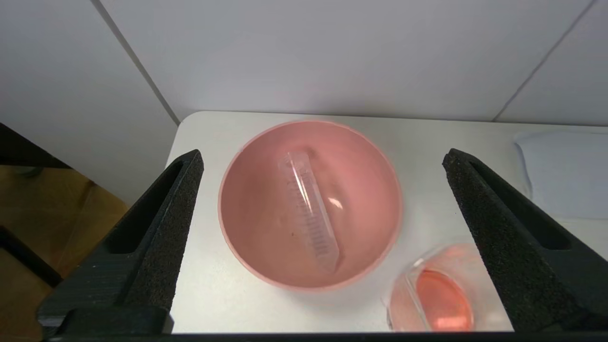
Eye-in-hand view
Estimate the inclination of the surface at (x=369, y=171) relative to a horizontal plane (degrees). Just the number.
66

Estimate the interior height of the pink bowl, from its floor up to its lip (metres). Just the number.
0.066

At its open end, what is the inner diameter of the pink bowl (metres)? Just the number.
0.141

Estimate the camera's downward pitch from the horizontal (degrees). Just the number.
64

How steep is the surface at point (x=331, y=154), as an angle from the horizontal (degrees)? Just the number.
58

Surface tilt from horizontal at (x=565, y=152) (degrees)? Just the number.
1

